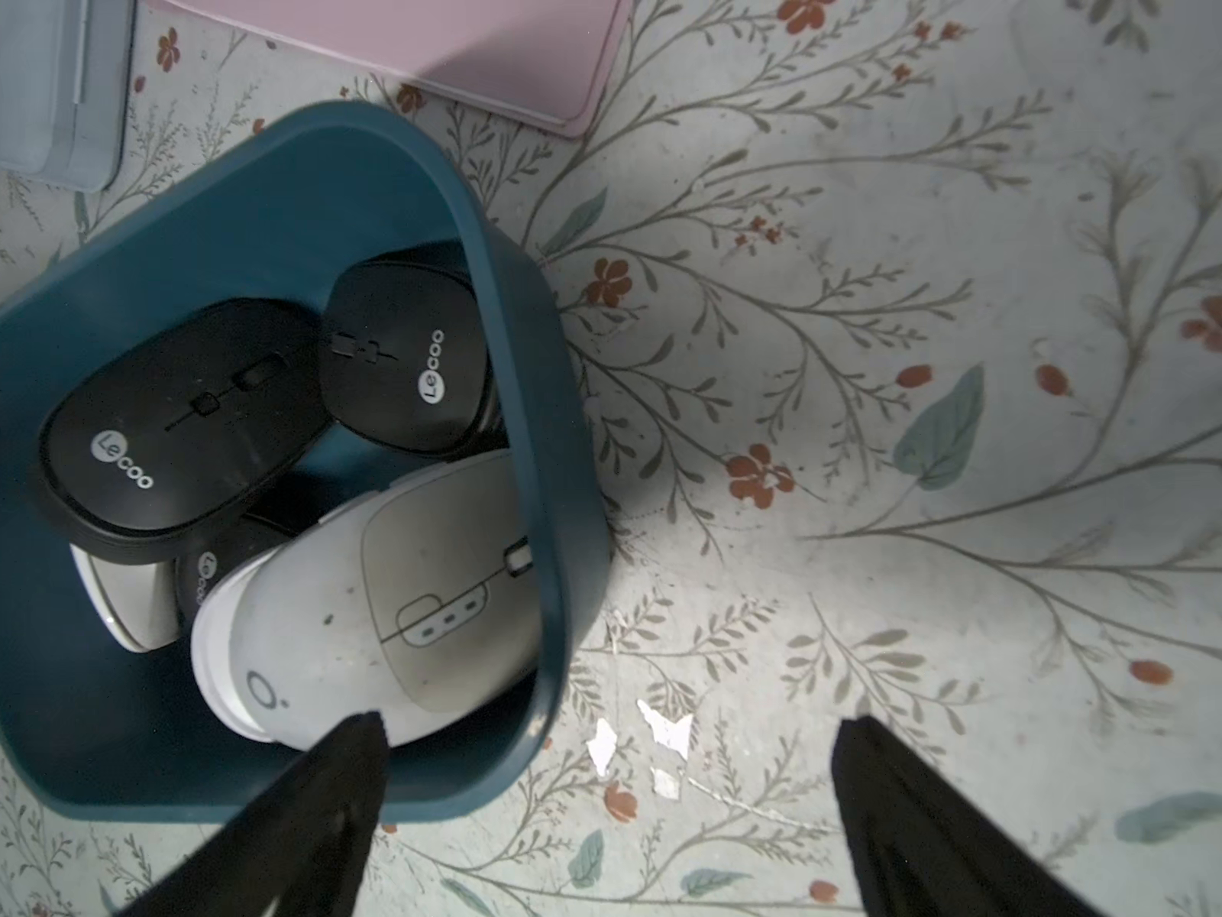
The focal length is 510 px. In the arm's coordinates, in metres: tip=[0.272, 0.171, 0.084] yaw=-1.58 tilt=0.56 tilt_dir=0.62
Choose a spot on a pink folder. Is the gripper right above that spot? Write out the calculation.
Pink folder: at (517, 59)
Spot straight below the gripper: (698, 614)
Gap right in the image: about -0.062 m
Gap up in the image: about 0.173 m
Image right, in the arm's axes = (cos(yaw), sin(yaw)) = (cos(-1.58), sin(-1.58)) = (-0.009, -1.000)
Image up, in the arm's axes = (-sin(yaw), cos(yaw)) = (1.000, -0.009)
Move = gap right * image right + gap up * image up = -0.062 * (-0.009, -1.000) + 0.173 * (1.000, -0.009) = (0.174, 0.060) m
Target = tip + move = (0.272, 0.171) + (0.174, 0.060) = (0.446, 0.231) m
Length of the move = sqrt(0.174^2 + 0.060^2) = 0.184 m
Lined up (within 0.02 m)? 0.184 >= 0.02, so no
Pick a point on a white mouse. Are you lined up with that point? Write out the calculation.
White mouse: at (385, 616)
Spot straight below the gripper: (698, 614)
Gap right in the image: about -0.058 m
Gap up in the image: about 0.014 m
Image right, in the arm's axes = (cos(yaw), sin(yaw)) = (cos(-1.58), sin(-1.58)) = (-0.009, -1.000)
Image up, in the arm's axes = (-sin(yaw), cos(yaw)) = (1.000, -0.009)
Move = gap right * image right + gap up * image up = -0.058 * (-0.009, -1.000) + 0.014 * (1.000, -0.009) = (0.015, 0.058) m
Target = tip + move = (0.272, 0.171) + (0.015, 0.058) = (0.287, 0.229) m
Length of the move = sqrt(0.015^2 + 0.058^2) = 0.060 m
Lined up (within 0.02 m)? 0.060 >= 0.02, so no
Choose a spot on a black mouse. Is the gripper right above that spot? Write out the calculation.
Black mouse: at (181, 428)
Spot straight below the gripper: (698, 614)
Gap right in the image: about -0.155 m
Gap up in the image: about 0.055 m
Image right, in the arm's axes = (cos(yaw), sin(yaw)) = (cos(-1.58), sin(-1.58)) = (-0.009, -1.000)
Image up, in the arm's axes = (-sin(yaw), cos(yaw)) = (1.000, -0.009)
Move = gap right * image right + gap up * image up = -0.155 * (-0.009, -1.000) + 0.055 * (1.000, -0.009) = (0.056, 0.155) m
Target = tip + move = (0.272, 0.171) + (0.056, 0.155) = (0.328, 0.326) m
Length of the move = sqrt(0.056^2 + 0.155^2) = 0.165 m
Lined up (within 0.02 m)? 0.165 >= 0.02, so no
